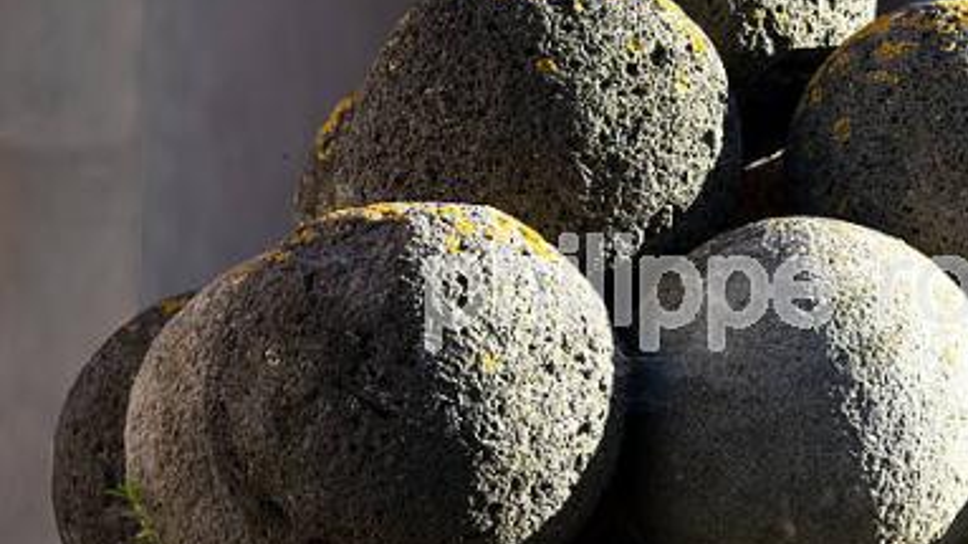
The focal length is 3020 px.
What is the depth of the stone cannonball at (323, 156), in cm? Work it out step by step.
Edges: (341, 98), (315, 216)
Real size: about 19.5 cm
Size in pixels = sqrt((341 - 315)^2 + (216 - 98)^2) = 121 px
Depth = focal length * real size / size in pixels = 3020 * 19.5 / 121 = 486.7 cm
